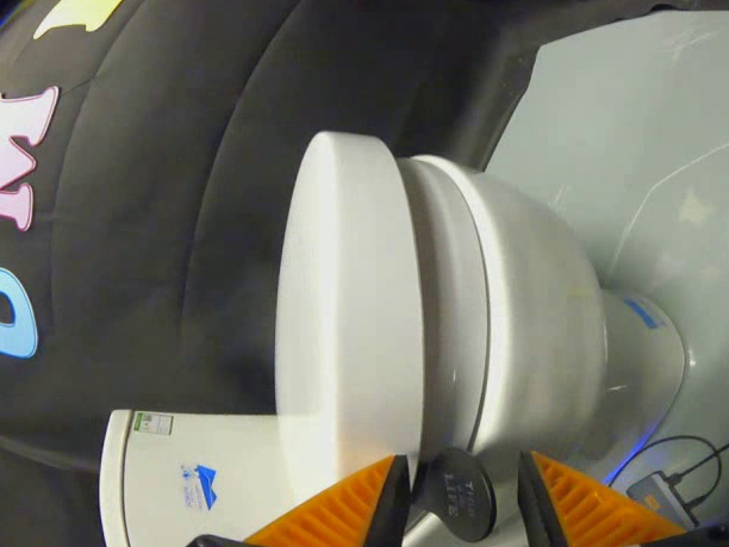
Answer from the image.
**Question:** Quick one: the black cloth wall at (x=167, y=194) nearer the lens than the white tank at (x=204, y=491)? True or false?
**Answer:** false

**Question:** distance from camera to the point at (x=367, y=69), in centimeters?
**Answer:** 71.2 cm

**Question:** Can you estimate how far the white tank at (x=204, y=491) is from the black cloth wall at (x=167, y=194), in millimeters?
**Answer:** 626 mm

